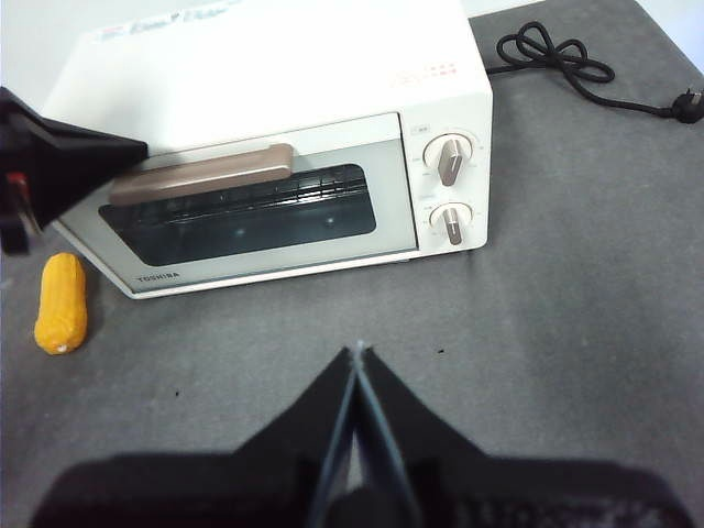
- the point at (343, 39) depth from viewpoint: 15.5 inches
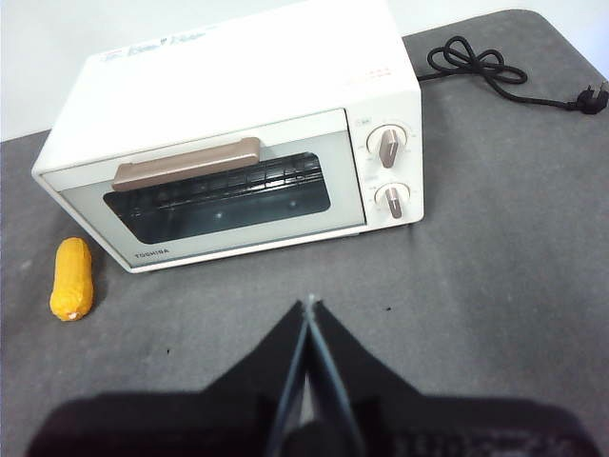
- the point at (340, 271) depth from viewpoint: 19.6 inches
